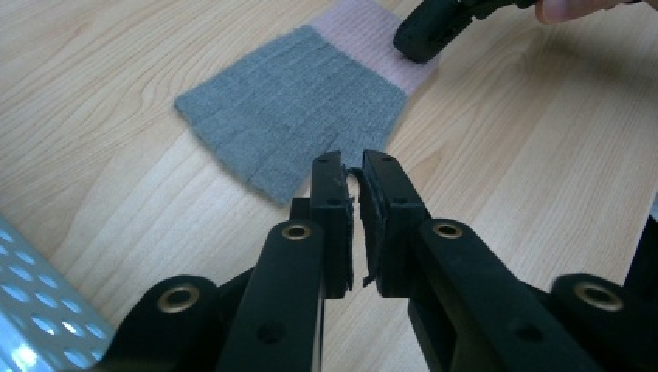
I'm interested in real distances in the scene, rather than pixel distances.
Prompt: Please estimate how far the spot at (571, 210) lies from the spot at (182, 301). A rough figure will do. Answer in a sentence.
Response: From the spot at (571, 210) to the spot at (182, 301) it is 0.22 m.

Prompt: How far off is the spot at (182, 301) from whoever took this picture? A rough figure will do. Answer in a sentence.
Response: The spot at (182, 301) lies at roughly 0.06 m from the camera.

Prompt: Tell me how far into the scene the spot at (312, 22) sits, measured from the camera. A rough figure will do. Answer in a sentence.
Response: The z-distance from the camera to the spot at (312, 22) is 0.24 m.

Prompt: The spot at (425, 144) or the spot at (587, 75), farther from camera? Answer in a sentence.
Response: As for the spot at (425, 144) and the spot at (587, 75), the farther away is the spot at (587, 75).

Prompt: Determine the distance from the spot at (69, 41) to the spot at (216, 256). A rough figure will do. Answer in a sentence.
Response: Taking depth into account, the spot at (69, 41) and the spot at (216, 256) are 0.17 m apart.

